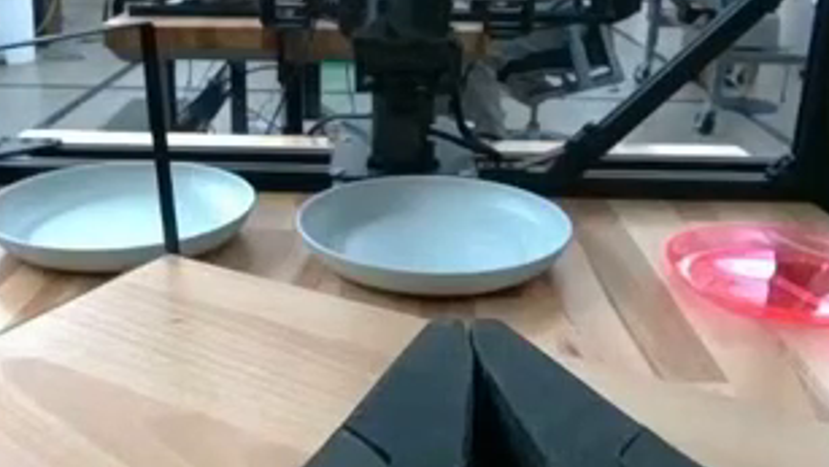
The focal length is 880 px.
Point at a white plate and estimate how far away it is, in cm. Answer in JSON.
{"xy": [417, 236], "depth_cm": 67.4}
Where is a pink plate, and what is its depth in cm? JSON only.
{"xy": [781, 271], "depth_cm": 62.9}
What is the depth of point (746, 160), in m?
0.84
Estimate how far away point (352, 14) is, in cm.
57.0
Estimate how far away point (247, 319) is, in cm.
44.0
